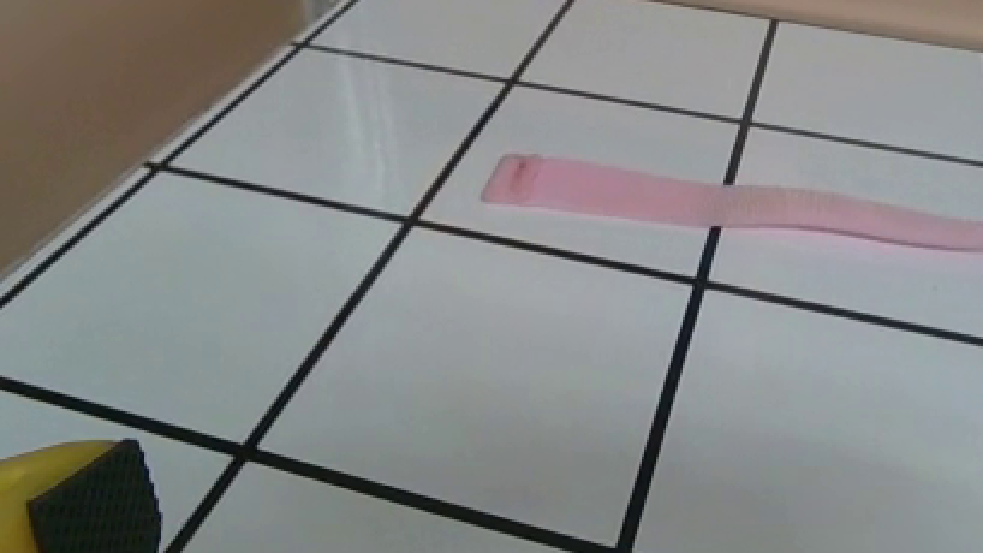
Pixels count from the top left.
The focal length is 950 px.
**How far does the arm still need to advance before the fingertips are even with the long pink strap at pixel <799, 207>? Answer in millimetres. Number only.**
226

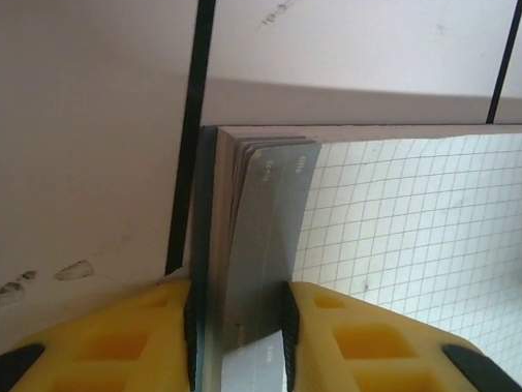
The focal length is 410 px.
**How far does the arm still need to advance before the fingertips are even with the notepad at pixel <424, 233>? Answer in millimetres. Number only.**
24

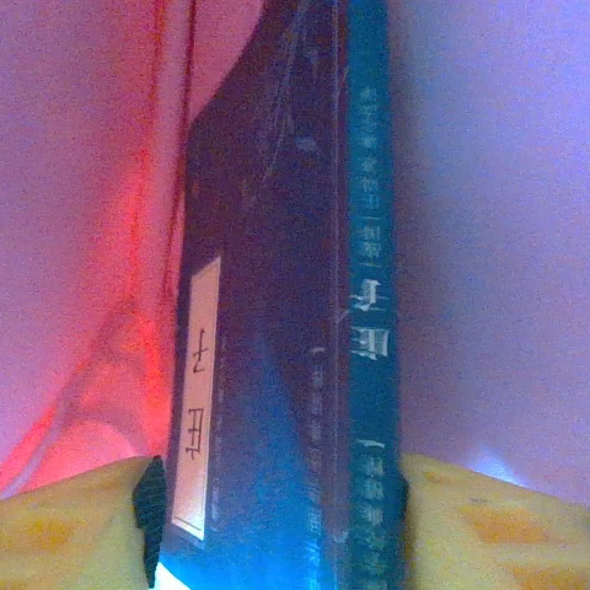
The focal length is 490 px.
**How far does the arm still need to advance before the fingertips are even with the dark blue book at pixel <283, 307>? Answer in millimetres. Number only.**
26

